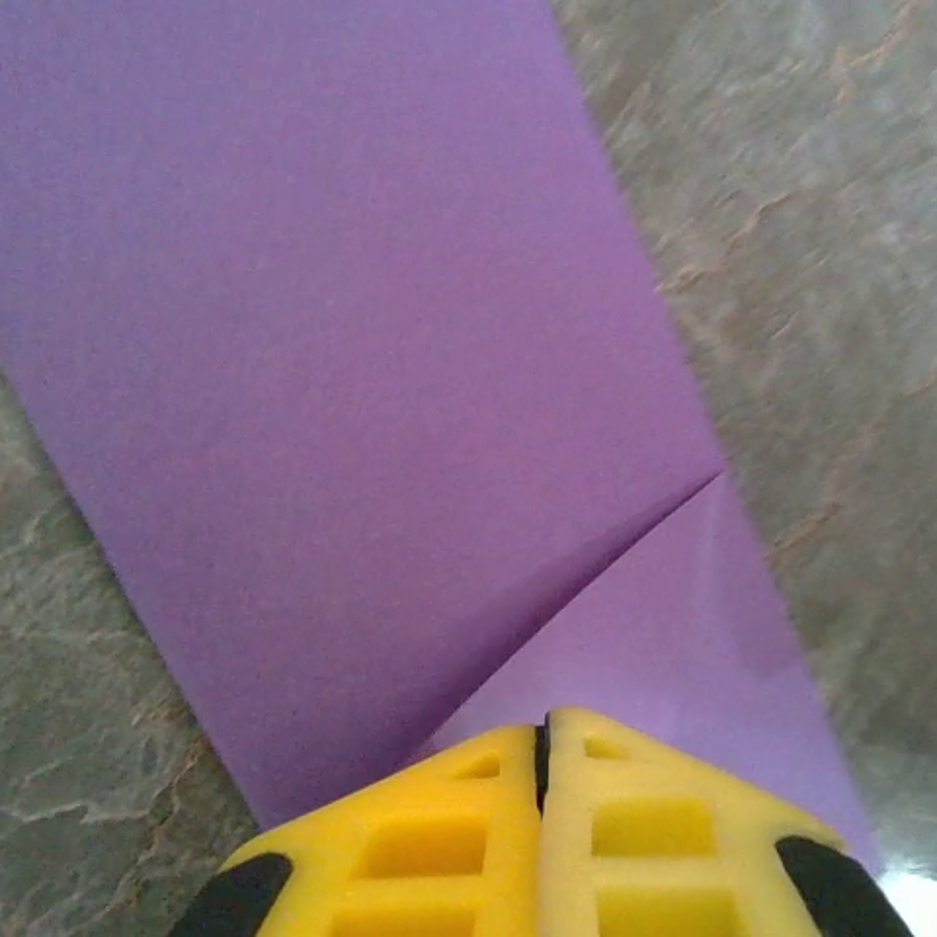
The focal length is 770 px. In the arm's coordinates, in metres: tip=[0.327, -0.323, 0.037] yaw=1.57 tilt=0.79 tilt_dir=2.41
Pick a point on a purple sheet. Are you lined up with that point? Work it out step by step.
Purple sheet: at (297, 268)
Spot straight below the gripper: (473, 722)
Error right in the image ≈ -0.027 m
Error up in the image ≈ 0.063 m
Image right, in the arm's axes = (cos(yaw), sin(yaw)) = (cos(1.57), sin(1.57)) = (0.001, 1.000)
Image up, in the arm's axes = (-sin(yaw), cos(yaw)) = (-1.000, 0.001)
Move = error right · image right + error up · image up = -0.027 · (0.001, 1.000) + 0.063 · (-1.000, 0.001) = (-0.063, -0.027) m
New position = tip + move = (0.327, -0.323) + (-0.063, -0.027) = (0.264, -0.350) m
Distance to move = √((-0.063)² + (-0.027)²) = 0.069 m
Lined up (within 0.02 m)? 0.069 ≥ 0.02, so no
